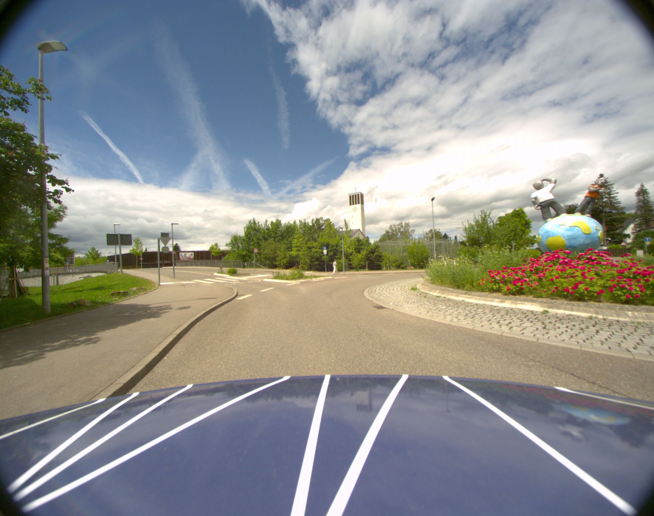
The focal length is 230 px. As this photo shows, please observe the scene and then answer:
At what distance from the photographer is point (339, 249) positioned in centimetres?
2900

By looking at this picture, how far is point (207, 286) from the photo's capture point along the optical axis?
54.2ft

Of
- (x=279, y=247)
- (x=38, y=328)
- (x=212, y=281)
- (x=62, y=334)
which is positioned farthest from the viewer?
(x=279, y=247)

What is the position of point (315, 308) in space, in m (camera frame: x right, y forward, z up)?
(-0.46, 8.25, -1.70)

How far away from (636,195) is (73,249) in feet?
381

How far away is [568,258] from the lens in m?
7.85

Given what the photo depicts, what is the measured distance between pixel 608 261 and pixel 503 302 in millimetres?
3861

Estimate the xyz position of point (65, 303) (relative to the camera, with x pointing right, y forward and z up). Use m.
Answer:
(-10.75, 9.39, -1.77)

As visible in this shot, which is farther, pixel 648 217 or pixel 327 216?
pixel 648 217

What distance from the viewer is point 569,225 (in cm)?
883

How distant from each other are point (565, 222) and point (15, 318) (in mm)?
18847

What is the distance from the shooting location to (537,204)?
999 cm

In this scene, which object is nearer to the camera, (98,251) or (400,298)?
(400,298)

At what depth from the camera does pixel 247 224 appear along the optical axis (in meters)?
41.4

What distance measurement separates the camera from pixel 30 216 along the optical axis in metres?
6.91

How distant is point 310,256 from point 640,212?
9656 cm

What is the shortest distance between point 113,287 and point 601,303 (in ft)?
77.2

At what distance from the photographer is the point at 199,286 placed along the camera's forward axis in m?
16.0

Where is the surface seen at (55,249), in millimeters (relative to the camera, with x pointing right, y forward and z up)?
(-15524, 13092, 623)

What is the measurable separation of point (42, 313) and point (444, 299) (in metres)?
12.5

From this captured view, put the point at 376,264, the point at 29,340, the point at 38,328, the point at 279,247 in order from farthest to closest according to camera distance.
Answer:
the point at 279,247 > the point at 376,264 > the point at 38,328 > the point at 29,340

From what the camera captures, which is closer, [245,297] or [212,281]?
[245,297]

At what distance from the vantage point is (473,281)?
27.1ft
